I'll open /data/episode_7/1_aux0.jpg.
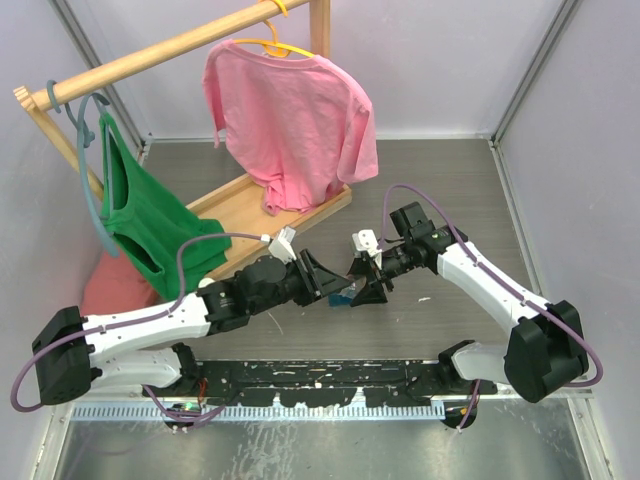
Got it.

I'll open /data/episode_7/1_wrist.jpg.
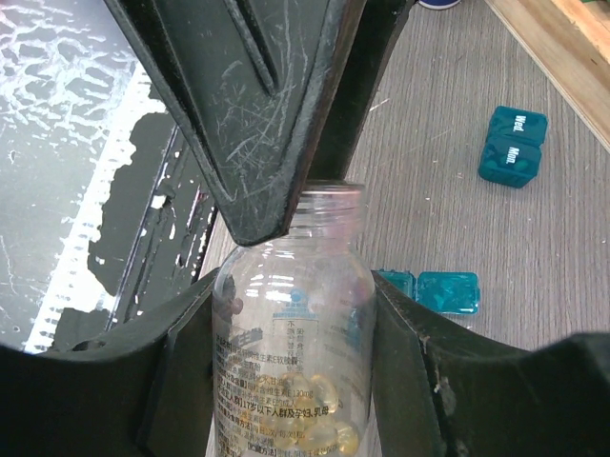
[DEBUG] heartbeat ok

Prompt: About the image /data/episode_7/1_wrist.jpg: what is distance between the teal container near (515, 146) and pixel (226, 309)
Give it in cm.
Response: about 27.2 cm

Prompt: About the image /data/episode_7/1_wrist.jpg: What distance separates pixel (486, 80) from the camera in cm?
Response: about 32.9 cm

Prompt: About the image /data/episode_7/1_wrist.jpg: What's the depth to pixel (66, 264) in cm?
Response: about 32.5 cm

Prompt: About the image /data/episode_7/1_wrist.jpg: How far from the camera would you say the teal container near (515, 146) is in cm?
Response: about 28.3 cm

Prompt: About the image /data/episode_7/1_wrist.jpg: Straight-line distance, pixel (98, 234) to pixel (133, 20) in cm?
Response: about 29.2 cm

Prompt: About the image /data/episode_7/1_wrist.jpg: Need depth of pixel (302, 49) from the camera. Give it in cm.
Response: about 7.8 cm

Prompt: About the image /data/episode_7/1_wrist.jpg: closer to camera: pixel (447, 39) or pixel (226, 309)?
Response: pixel (226, 309)

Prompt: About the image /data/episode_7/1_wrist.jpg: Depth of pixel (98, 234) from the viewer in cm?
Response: about 33.0 cm

